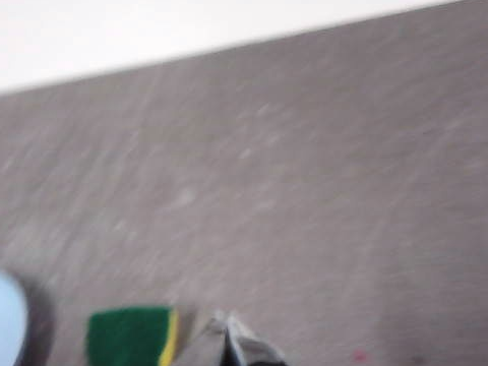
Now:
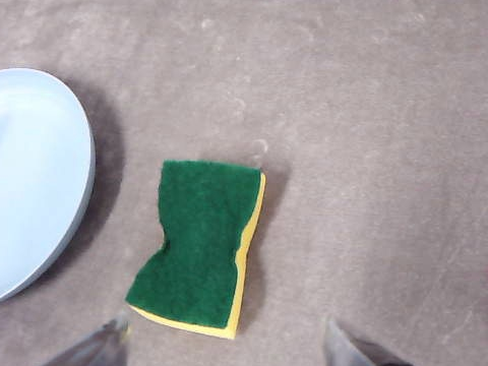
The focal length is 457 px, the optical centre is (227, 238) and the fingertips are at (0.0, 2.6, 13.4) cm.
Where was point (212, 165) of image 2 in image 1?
[131, 309]
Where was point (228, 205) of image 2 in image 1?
[144, 339]
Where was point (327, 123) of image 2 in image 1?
[219, 275]
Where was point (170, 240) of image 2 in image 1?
out of view
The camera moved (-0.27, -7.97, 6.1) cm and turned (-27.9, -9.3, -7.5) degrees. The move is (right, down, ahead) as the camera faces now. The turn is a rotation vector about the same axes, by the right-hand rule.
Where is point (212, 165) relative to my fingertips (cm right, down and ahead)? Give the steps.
In image 1: (131, 309)
Lens distortion: small
Without the rotation = (131, 309) rotated by (27.9, 9.3, 7.5) degrees = (211, 72)
Shift in y = 72 - 165 = -93 px
Pixels from centre = 72 - 238 = -166 px
Depth = (focal length * move down - pixels from centre * move ahead) / shift = (457 * (-7.97) - (-166) * 6.1) / (-93) = (-3642.29 - (-1012.6)) / (-93) = -2629.69 / (-93) = 28.3 cm
Right of the camera = (x - centre x) * depth / focal length = (212 - 227) * 28.3 / 457 = -0.9 cm
Down from the camera = (y - centre y) * depth / focal length = (165 - 238) * 28.3 / 457 = -4.5 cm
Offset = (right, down, depth) - fingertips = (-0.9, -4.5, 28.3) - (0.0, 2.6, 13.4) = (-0.9, -7.1, 14.9) cm
Would closing now pinch that exact spot? no
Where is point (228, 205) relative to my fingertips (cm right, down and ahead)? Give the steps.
In image 1: (144, 339)
Lens distortion: small
Without the rotation = (144, 339) rotated by (27.9, 9.3, 7.5) degrees = (222, 105)
Shift in y = 105 - 205 = -100 px
Pixels from centre = 105 - 238 = -133 px
Depth = (focal length * move down - pixels from centre * move ahead) / shift = (457 * (-7.97) - (-133) * 6.1) / (-100) = (-3642.29 - (-811.3)) / (-100) = -2830.99 / (-100) = 28.3 cm
Right of the camera = (x - centre x) * depth / focal length = (228 - 227) * 28.3 / 457 = 0.1 cm
Down from the camera = (y - centre y) * depth / focal length = (205 - 238) * 28.3 / 457 = -2.0 cm
Offset = (right, down, depth) - fingertips = (0.1, -2.0, 28.3) - (0.0, 2.6, 13.4) = (0.1, -4.6, 14.9) cm
Would closing now pinch that exact spot? no
